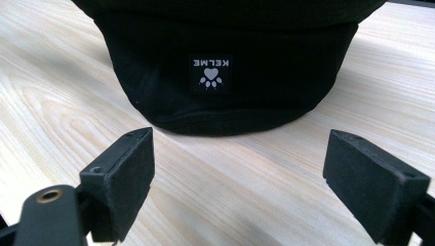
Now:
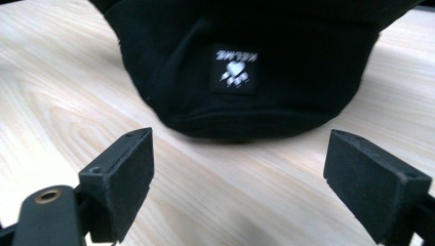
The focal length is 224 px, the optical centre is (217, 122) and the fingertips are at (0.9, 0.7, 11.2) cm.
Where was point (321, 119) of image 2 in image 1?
[299, 112]
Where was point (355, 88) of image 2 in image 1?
[330, 85]
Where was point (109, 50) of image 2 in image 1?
[99, 45]
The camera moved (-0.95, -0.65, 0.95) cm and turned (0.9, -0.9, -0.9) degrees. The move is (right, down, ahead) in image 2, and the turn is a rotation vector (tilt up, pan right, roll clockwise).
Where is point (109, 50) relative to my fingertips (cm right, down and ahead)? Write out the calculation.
In image 1: (99, 45)
Lens distortion: small
Without the rotation = (99, 45) rotated by (-0.9, 0.9, 0.9) degrees = (105, 48)
Disparity in x = 105 - 109 = -4 px, too small to triangulate
Depth ~ 30.1 cm
Right of the camera ~ -14.6 cm
Down from the camera ~ -9.8 cm
Offset = (right, down, depth) - fingertips = (-14.6, -9.8, 30.1) - (0.9, 0.7, 11.2) = (-15.5, -10.5, 18.9) cm
Between the fingers? no
